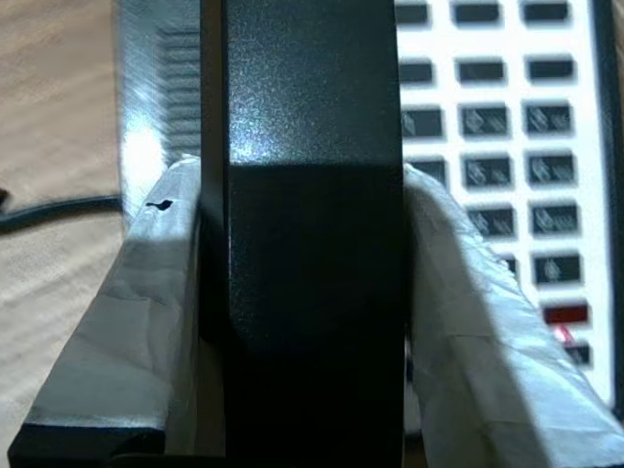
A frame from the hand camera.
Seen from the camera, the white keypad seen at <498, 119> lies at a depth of 17.8 cm.
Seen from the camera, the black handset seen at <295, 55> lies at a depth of 9.4 cm.
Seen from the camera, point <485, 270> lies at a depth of 8.5 cm.
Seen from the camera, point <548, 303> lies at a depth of 18.4 cm.
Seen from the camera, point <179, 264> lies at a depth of 8.2 cm.
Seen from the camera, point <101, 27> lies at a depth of 19.1 cm.
